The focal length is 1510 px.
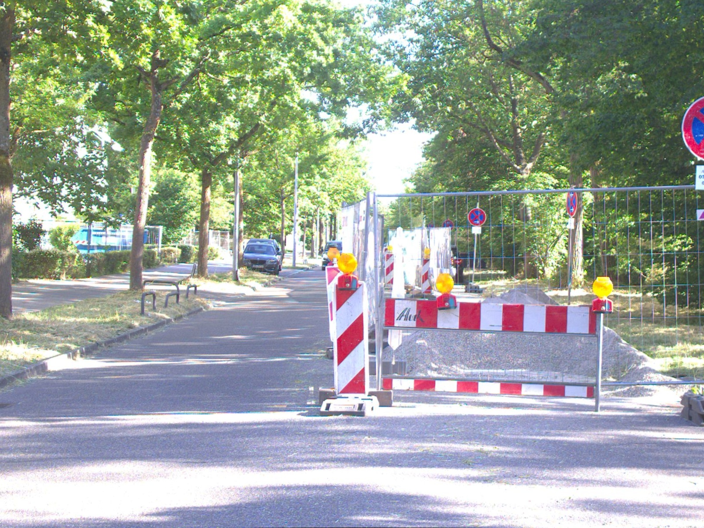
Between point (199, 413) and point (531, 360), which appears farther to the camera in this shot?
point (531, 360)

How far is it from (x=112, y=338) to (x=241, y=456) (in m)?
12.4

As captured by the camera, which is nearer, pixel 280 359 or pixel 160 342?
pixel 280 359

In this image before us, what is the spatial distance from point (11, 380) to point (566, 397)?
20.9 ft

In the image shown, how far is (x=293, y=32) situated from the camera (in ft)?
118

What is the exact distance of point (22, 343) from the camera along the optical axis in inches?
818

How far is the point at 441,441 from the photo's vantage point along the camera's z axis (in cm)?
1181

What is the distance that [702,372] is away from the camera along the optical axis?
16679 mm

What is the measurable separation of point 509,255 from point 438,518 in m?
67.7

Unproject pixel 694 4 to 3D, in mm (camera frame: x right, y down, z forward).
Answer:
(4640, -3490, 20389)

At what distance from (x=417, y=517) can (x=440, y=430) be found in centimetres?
392

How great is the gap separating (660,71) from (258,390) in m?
10.6

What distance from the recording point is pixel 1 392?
16147mm

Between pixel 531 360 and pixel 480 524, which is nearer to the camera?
pixel 480 524

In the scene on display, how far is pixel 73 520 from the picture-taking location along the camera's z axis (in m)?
8.50

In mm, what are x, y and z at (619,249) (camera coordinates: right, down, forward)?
(8356, -441, 47015)

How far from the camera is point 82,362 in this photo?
795 inches

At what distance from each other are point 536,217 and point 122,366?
35.0 m

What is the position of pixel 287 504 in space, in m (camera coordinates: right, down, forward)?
(-0.38, 1.40, 8.86)

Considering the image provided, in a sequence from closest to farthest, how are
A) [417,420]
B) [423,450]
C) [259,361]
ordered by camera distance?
[423,450]
[417,420]
[259,361]

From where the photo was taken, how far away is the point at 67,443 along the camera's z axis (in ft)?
39.5

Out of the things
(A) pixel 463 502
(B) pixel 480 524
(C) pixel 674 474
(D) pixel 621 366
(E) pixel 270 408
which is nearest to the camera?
(B) pixel 480 524

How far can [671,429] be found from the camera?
12932 mm
